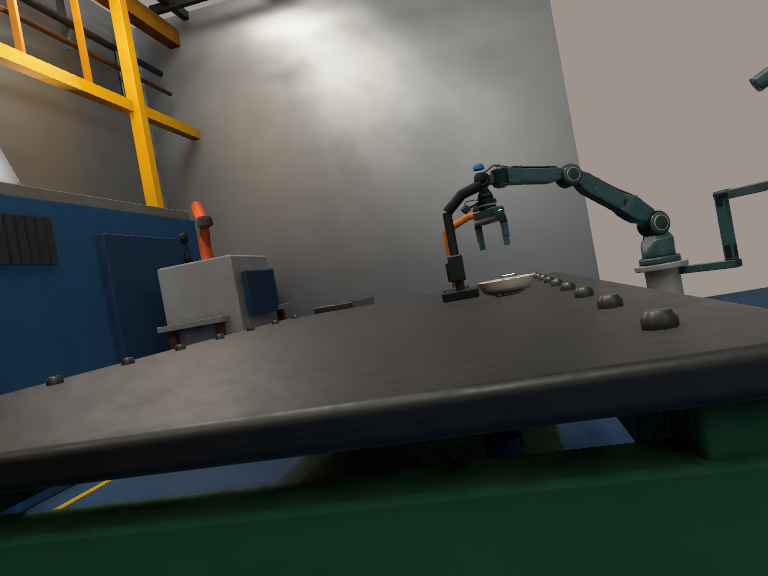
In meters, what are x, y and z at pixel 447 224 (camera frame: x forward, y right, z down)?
(1.969, 0.213, -0.213)

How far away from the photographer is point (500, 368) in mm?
635

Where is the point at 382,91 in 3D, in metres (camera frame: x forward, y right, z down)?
(8.719, -0.022, -2.920)

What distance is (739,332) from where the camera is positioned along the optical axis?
1.947 ft

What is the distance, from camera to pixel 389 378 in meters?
0.703

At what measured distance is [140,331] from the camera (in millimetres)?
5106

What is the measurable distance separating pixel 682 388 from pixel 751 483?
0.120 metres

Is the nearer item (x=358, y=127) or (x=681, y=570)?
(x=681, y=570)

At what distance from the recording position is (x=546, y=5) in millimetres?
8218

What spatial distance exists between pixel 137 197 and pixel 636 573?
9.205m

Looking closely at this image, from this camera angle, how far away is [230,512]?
66.2 centimetres

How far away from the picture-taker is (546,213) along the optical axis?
8338 mm

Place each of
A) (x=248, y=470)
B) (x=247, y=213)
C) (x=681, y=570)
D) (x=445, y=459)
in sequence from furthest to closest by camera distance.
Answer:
1. (x=247, y=213)
2. (x=248, y=470)
3. (x=445, y=459)
4. (x=681, y=570)

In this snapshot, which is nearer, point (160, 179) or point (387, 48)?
point (387, 48)

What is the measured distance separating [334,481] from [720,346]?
442mm

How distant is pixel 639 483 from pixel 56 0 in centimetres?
884.3

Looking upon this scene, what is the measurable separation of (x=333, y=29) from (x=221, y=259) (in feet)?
17.516

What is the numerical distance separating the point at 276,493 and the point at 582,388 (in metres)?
0.380

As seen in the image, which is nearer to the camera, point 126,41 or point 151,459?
point 151,459

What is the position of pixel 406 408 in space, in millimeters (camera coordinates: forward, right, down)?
(578, 22, 119)

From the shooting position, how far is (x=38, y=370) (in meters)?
4.038

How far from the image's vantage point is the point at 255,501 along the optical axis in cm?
68.4

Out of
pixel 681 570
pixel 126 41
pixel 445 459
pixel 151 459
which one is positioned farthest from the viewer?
pixel 126 41
